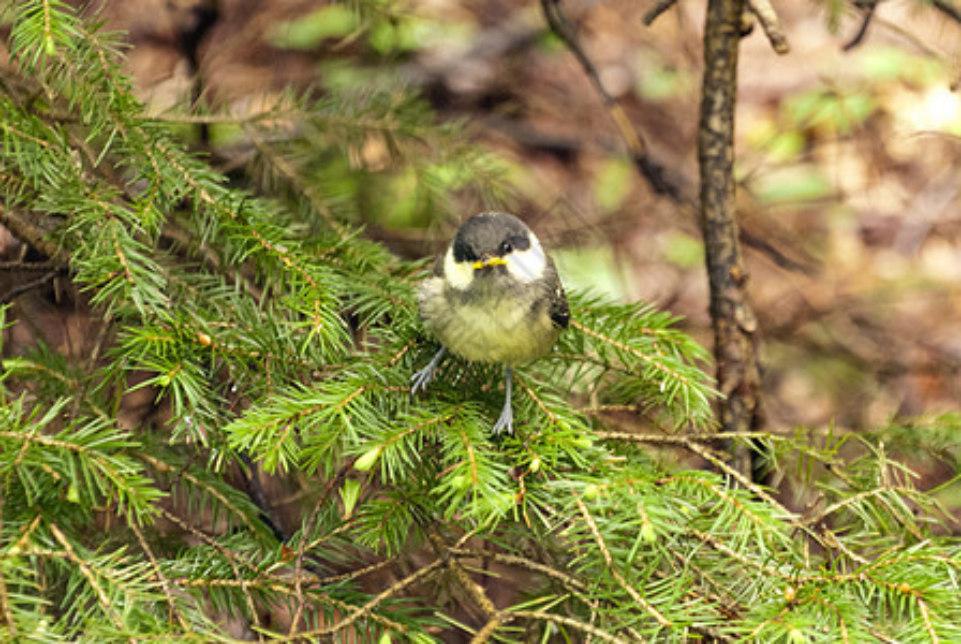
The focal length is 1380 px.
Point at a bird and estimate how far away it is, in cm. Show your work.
Pixel: (492, 301)
Opposite edges: (494, 432), (505, 213)
Size in the image = √((505 − 494)² + (432 − 213)²) = 219 px
True size ≈ 6.9 cm
Distance = focal length × true size / size in the image = 1380 × 6.9 / 219 = 43.5 cm
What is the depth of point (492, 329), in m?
0.424
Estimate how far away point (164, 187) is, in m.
0.426
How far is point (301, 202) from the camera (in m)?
0.511
